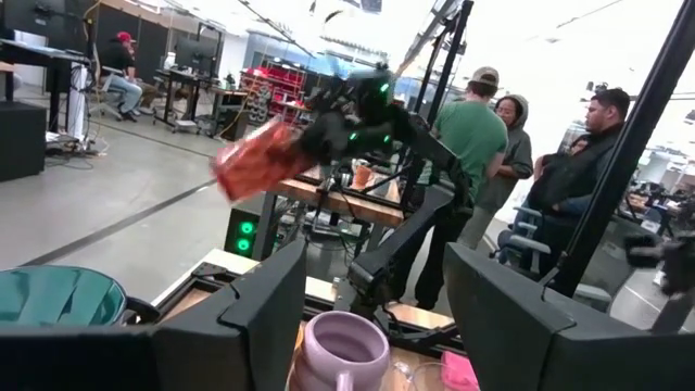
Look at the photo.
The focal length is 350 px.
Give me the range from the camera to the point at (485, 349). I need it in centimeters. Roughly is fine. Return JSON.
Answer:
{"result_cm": 8}
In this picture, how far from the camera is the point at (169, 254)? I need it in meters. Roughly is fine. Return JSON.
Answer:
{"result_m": 2.39}
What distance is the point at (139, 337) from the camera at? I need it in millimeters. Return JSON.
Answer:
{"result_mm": 35}
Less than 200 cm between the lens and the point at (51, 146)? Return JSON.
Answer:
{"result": false}
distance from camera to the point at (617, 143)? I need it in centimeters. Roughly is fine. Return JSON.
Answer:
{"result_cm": 62}
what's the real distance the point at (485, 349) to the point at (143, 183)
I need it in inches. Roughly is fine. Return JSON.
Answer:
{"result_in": 155}
